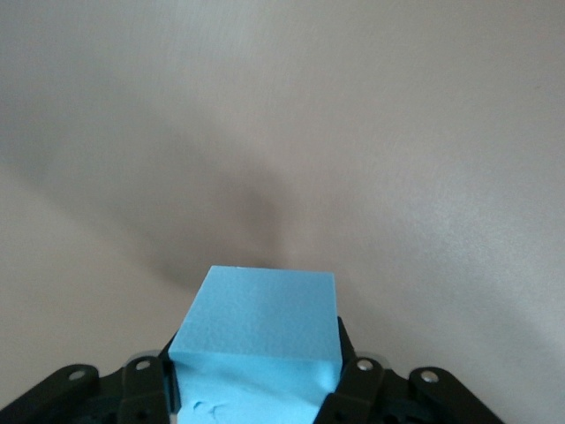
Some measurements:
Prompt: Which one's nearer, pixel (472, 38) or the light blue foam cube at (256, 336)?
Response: light blue foam cube at (256, 336)

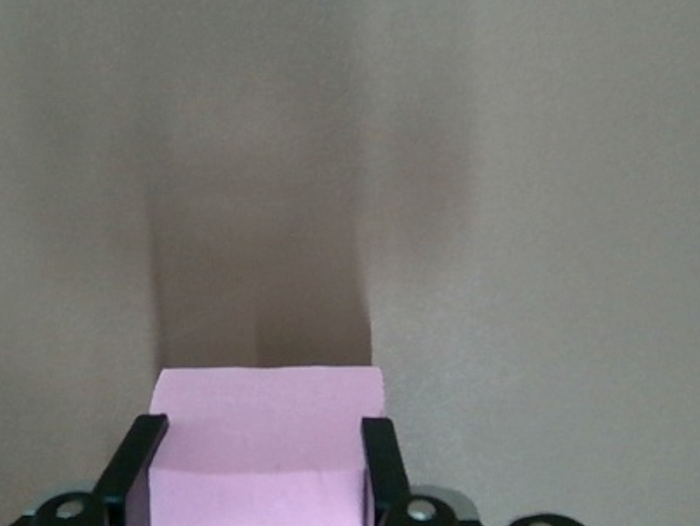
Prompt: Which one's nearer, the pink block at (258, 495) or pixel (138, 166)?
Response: pink block at (258, 495)

